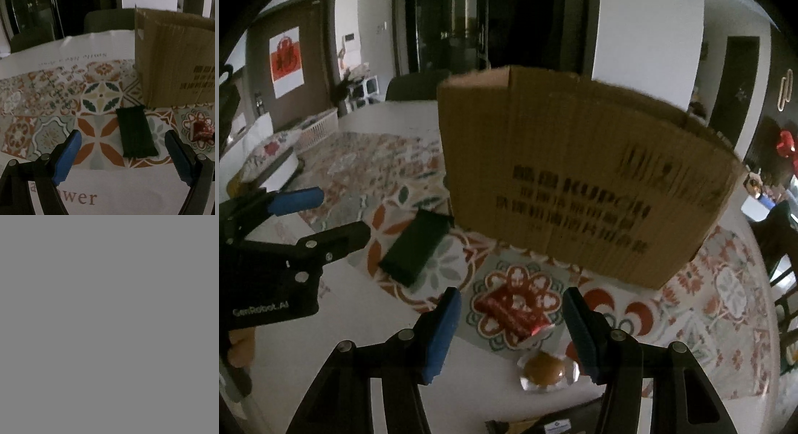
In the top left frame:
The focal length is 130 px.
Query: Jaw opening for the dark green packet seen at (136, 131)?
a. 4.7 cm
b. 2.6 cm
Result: a
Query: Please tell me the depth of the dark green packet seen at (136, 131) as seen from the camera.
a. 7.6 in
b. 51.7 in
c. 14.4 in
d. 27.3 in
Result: a
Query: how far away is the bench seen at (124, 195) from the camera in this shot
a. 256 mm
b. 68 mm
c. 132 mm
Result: c
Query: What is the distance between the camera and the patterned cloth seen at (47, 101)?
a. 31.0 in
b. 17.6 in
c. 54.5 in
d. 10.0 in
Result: d
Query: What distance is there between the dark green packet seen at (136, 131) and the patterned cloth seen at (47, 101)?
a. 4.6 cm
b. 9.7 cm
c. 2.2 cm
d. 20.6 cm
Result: d
